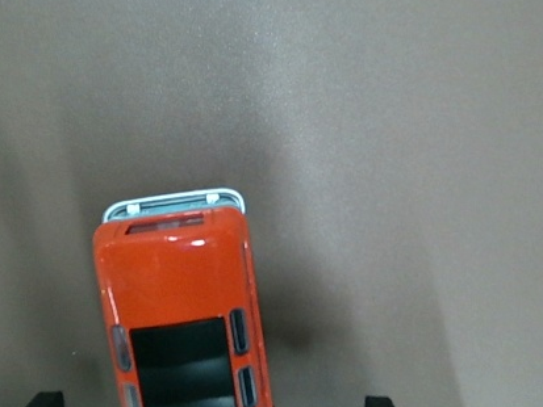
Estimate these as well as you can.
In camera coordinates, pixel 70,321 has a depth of 19.2 centimetres.
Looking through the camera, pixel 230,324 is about 14.3 centimetres away.
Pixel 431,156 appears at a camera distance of 20.0 centimetres.
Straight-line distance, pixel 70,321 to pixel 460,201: 16.0 centimetres.
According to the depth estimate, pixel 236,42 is 18.7 centimetres from the camera.
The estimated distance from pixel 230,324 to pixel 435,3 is 14.0 centimetres.
